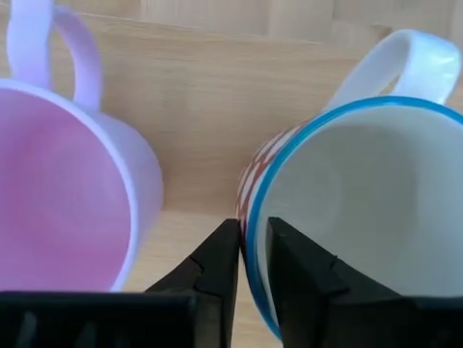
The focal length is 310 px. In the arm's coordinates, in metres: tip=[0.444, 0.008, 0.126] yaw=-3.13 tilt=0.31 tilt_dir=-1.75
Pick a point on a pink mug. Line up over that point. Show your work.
Pink mug: pixel (11, 194)
Spot straight below the gripper: (233, 202)
Gap right in the image ~ -0.109 m
Gap up in the image ~ 0.009 m
Image right, in the arm's axes = (cos(yaw), sin(yaw)) = (cos(-3.13), sin(-3.13)) = (-1.000, -0.012)
Image up, in the arm's axes = (-sin(yaw), cos(yaw)) = (0.012, -1.000)
Move = gap right * image right + gap up * image up = -0.109 * (-1.000, -0.012) + 0.009 * (0.012, -1.000) = (0.109, -0.008) m
Goal = tip + move = (0.444, 0.008) + (0.109, -0.008) = (0.553, 0.000) m
Distance to move = sqrt(0.109**2 + (-0.008)**2) = 0.109 m
Already lined up (within 0.02 m)? 0.109 >= 0.02, so no
